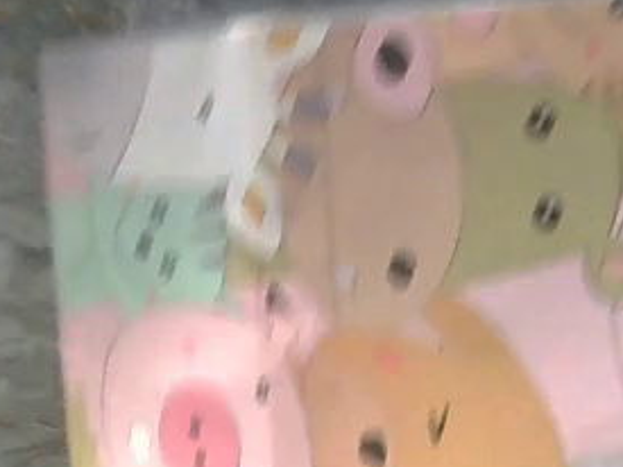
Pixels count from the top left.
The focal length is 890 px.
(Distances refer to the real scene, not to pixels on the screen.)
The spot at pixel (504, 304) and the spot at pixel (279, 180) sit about 5.4 cm from each other.
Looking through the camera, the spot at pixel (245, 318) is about 20.9 cm away.
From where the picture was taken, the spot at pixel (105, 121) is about 20.9 cm away.
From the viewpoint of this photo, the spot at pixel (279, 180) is 19.8 cm away.
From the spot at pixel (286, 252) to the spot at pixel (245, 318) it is 2.0 cm.
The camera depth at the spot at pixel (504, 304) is 18.1 cm.
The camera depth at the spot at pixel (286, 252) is 20.1 cm.
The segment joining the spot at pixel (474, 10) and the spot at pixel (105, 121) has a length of 8.9 cm.
